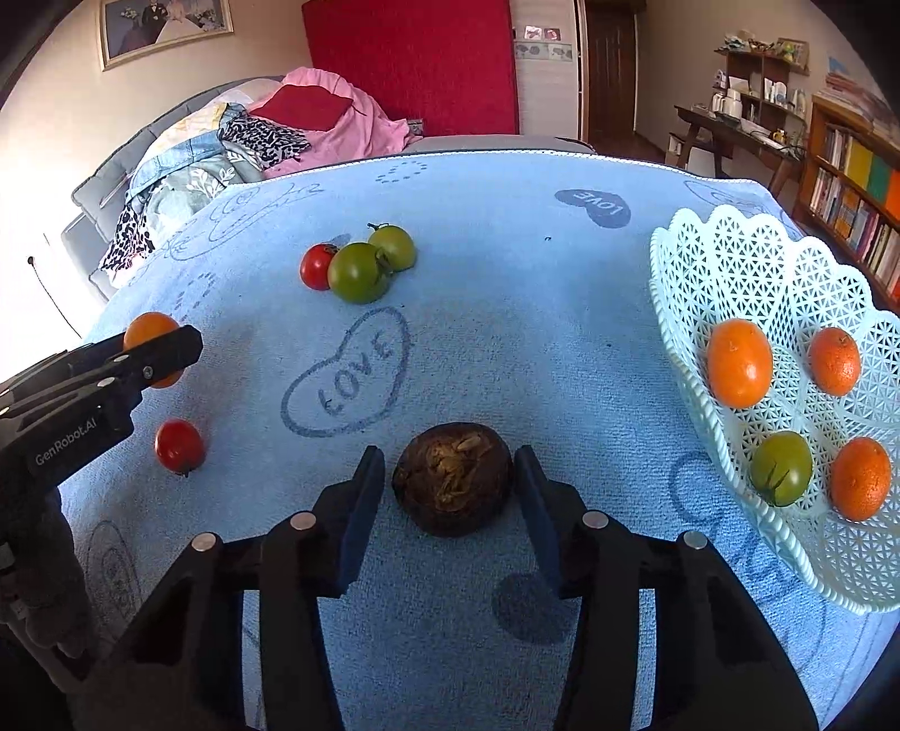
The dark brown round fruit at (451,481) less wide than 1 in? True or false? false
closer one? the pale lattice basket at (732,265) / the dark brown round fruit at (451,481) the dark brown round fruit
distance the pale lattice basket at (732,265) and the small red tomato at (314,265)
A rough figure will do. approximately 10 in
